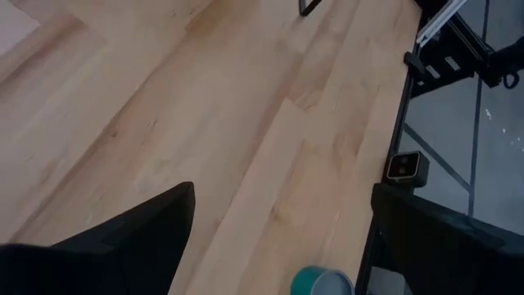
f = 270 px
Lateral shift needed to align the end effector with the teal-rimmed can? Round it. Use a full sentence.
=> The left/right displacement of the teal-rimmed can relative to the tool tip is 4 centimetres to the right.
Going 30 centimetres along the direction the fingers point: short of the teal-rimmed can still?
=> nope
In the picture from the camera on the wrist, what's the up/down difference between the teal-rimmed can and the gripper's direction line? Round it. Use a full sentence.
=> In the end effector frame, the vertical misalignment between the approach axis and the teal-rimmed can is 17 centimetres down.
